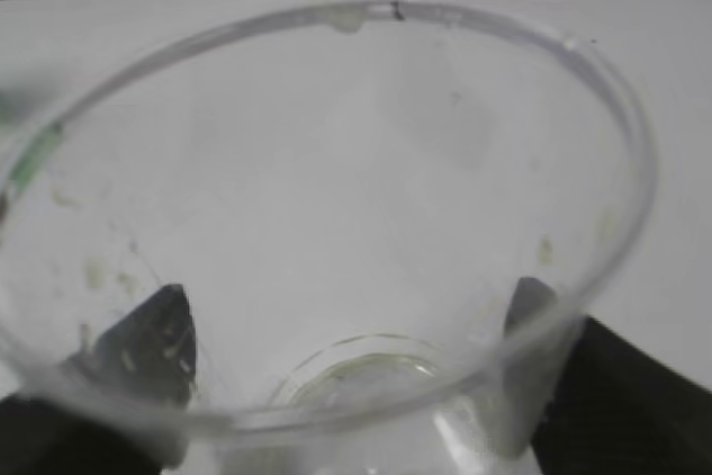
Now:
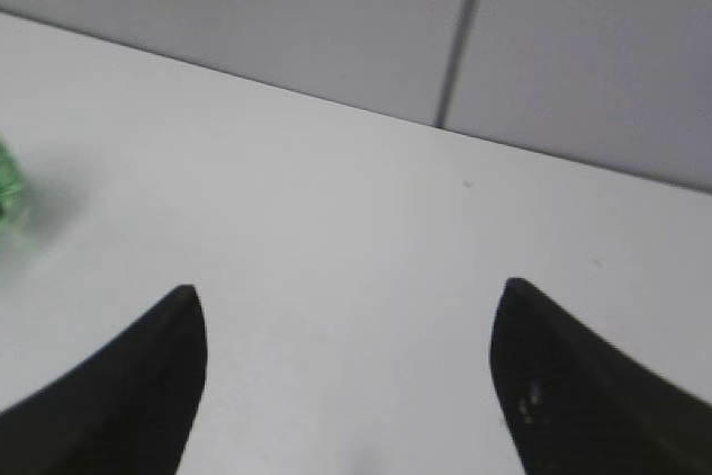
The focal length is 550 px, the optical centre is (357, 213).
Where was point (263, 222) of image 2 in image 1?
[244, 77]
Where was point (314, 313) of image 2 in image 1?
[306, 128]
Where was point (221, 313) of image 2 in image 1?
[207, 144]
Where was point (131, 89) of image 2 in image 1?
[103, 18]
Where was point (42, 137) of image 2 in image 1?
[15, 61]
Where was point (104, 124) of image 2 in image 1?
[77, 43]
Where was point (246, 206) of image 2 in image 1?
[226, 70]
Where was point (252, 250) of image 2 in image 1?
[235, 97]
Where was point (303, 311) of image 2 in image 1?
[294, 128]
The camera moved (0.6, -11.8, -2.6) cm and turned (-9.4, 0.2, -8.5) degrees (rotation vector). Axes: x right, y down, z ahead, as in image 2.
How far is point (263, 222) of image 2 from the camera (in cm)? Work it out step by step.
Match in image 1: (244, 77)
Lens distortion: small
Without the rotation = (244, 77) rotated by (9.4, -0.2, 8.5) degrees = (265, -40)
Parallax in y = -40 - 222 = -262 px
Pixels from centre = -40 - 213 = -253 px
Depth = (focal length · move down - pixels from centre · move ahead) / parallax = (550 · (-11.8) - (-253) · (-2.6)) / (-262) = (-6490 - 657.8) / (-262) = -7147.8 / (-262) = 27.3 cm
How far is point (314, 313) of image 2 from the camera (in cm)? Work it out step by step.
Match in image 1: (306, 128)
Lens distortion: small
Without the rotation = (306, 128) rotated by (9.4, -0.2, 8.5) degrees = (322, 25)
Parallax in y = 25 - 313 = -288 px
Pixels from centre = 25 - 213 = -188 px
Depth = (focal length · move down - pixels from centre · move ahead) / parallax = (550 · (-11.8) - (-188) · (-2.6)) / (-288) = (-6490 - 488.8) / (-288) = -6978.8 / (-288) = 24.2 cm
